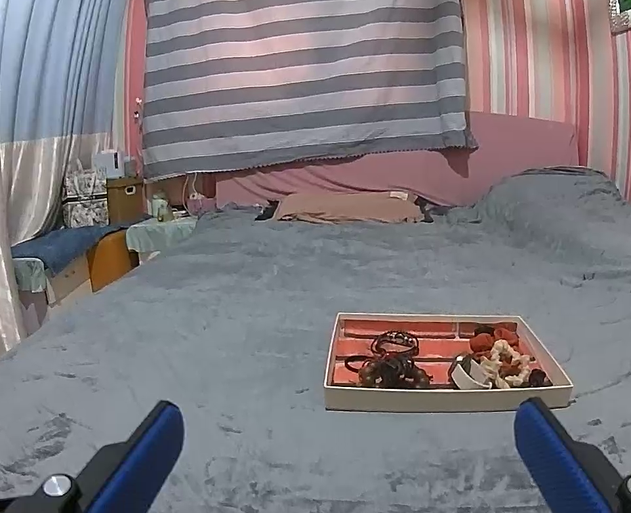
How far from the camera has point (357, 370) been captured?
0.551 meters

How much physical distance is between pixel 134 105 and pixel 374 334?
2.196m

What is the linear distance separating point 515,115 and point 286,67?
4.211ft

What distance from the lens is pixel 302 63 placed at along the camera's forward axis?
190.3cm

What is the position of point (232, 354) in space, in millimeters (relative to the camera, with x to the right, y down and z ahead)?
(-134, 155, 626)

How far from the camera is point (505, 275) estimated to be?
0.985 metres

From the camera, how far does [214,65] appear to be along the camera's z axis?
1.933 m

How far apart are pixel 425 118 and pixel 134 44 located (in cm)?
177.7

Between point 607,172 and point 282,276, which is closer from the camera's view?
point 282,276

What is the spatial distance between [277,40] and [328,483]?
204.8 cm

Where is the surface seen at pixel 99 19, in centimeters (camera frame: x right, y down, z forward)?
(-130.2, -141.4, 184.4)

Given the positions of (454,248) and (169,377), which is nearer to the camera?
(169,377)

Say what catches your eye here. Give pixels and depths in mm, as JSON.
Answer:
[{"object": "wide grey plush blanket", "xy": [281, 508], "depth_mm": 319}]

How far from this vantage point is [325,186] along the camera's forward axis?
2047 mm

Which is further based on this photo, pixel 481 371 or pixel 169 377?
pixel 169 377

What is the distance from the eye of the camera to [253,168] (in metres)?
2.071

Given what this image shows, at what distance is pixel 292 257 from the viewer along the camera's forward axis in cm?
118.2

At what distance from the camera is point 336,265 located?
1099mm
